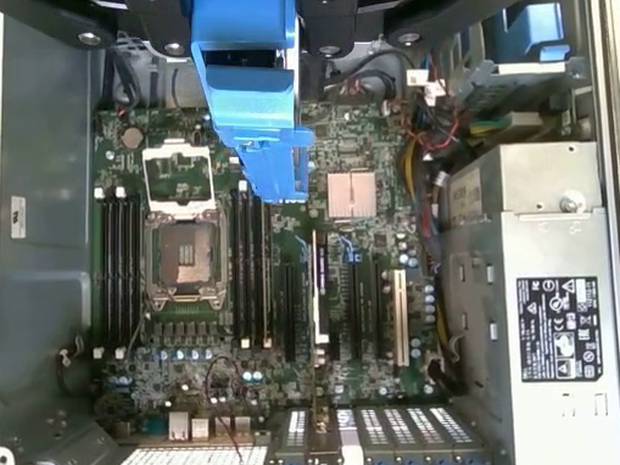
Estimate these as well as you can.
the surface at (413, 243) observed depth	18.0 in
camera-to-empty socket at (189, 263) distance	18.1 in
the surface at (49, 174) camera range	15.5 in
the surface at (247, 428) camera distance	17.1 in
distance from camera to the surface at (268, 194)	8.9 in
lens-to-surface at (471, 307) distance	14.6 in
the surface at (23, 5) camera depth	3.8 in
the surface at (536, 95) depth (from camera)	13.9 in
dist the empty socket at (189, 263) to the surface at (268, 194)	10.1 in
